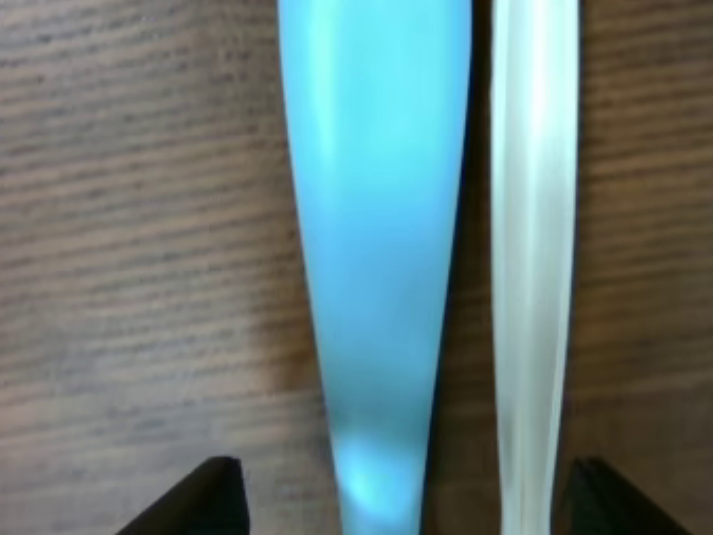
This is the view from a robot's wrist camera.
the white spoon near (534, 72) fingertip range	2.3 inches
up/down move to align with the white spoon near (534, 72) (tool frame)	up: 2.1 inches
